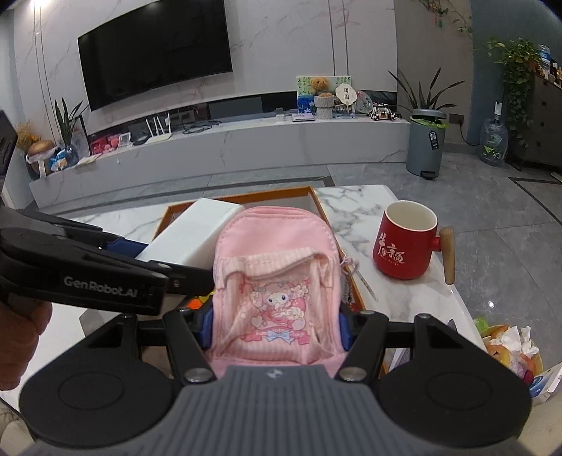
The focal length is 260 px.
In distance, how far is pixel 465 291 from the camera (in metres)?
0.803

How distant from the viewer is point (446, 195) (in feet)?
4.462

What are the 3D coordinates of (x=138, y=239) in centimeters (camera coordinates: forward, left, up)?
(52.9, 30.7, -0.5)

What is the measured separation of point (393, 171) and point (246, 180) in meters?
1.000

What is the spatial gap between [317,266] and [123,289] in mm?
90

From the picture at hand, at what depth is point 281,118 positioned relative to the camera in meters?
1.731

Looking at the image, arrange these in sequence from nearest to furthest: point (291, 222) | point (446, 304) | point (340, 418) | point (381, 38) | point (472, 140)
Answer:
point (340, 418)
point (291, 222)
point (446, 304)
point (381, 38)
point (472, 140)

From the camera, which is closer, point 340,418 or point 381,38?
point 340,418

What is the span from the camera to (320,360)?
0.103 m

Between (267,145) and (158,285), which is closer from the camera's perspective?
(158,285)

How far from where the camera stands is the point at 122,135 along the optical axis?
1816 millimetres

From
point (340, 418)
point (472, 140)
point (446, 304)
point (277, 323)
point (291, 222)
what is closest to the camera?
point (340, 418)

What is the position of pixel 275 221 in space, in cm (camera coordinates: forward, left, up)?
(15.0, 0.1, 0.9)

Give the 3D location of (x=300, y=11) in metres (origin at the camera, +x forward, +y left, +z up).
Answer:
(1.319, -0.163, 1.558)

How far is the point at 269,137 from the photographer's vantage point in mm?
1668

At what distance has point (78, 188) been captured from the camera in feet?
5.964

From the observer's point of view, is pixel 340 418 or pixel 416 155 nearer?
pixel 340 418

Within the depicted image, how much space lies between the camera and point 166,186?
176.5 centimetres

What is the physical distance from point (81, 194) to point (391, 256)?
2.458 metres

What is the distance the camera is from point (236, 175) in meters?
1.771

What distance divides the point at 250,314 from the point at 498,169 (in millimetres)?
2580

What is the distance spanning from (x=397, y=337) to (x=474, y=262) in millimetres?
1163

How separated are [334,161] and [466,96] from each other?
1.422 metres
